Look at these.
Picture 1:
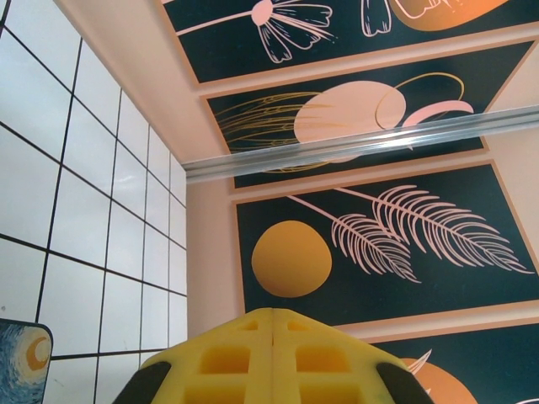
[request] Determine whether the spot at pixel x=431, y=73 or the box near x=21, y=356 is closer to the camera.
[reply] box near x=21, y=356
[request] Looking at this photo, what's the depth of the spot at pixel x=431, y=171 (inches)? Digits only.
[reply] 31.1
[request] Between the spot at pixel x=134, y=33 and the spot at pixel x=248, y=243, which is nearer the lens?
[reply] spot at pixel x=134, y=33
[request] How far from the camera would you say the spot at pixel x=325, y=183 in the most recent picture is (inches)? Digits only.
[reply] 32.1
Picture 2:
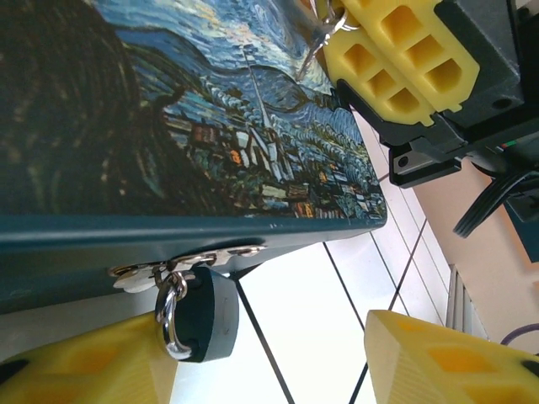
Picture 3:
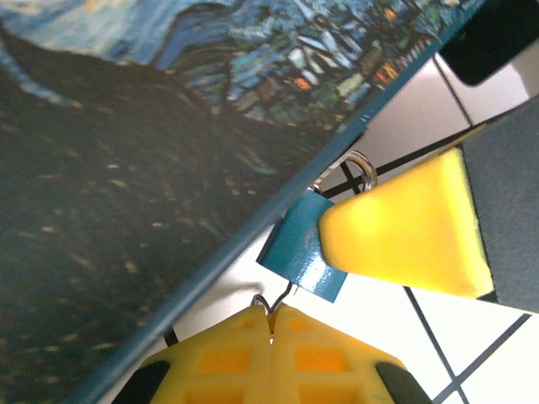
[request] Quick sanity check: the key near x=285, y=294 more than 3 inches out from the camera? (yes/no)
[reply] Yes.
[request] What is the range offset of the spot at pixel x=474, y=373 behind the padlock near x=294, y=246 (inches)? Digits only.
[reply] 2.2
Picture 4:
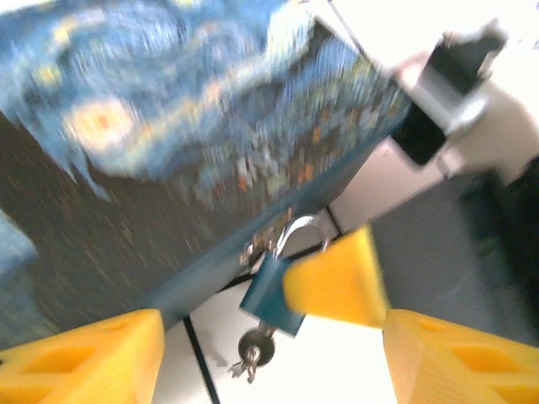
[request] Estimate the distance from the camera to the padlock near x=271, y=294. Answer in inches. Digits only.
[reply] 4.9
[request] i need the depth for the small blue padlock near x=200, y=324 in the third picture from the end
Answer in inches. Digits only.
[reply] 3.6
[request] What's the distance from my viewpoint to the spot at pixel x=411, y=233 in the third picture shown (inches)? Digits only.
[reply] 3.0
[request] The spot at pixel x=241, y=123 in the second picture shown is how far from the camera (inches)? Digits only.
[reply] 2.6
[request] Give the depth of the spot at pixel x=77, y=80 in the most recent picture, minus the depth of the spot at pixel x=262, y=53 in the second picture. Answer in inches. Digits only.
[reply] 1.3
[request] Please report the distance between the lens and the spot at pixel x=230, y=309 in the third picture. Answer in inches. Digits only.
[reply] 4.9
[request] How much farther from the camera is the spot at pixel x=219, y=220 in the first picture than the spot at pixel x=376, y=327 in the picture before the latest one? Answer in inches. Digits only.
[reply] 26.4
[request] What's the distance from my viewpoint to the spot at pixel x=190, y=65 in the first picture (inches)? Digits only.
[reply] 22.2
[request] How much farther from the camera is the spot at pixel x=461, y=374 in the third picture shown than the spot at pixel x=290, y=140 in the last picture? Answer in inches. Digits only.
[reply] 1.0
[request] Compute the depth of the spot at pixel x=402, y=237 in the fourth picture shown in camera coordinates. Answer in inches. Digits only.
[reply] 4.3
